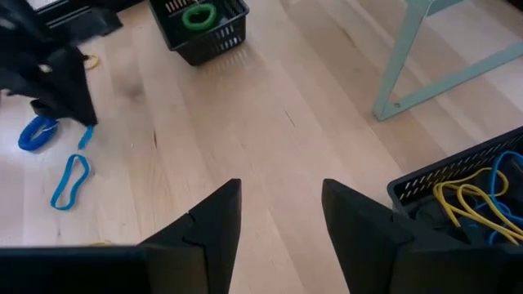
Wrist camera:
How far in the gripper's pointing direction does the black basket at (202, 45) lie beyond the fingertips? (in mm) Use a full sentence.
Along where the gripper points, the separation between its tips and the black basket at (202, 45) is 277 millimeters.
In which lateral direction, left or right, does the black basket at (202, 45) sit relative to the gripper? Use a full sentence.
The side of the gripper that the black basket at (202, 45) is on is the left.
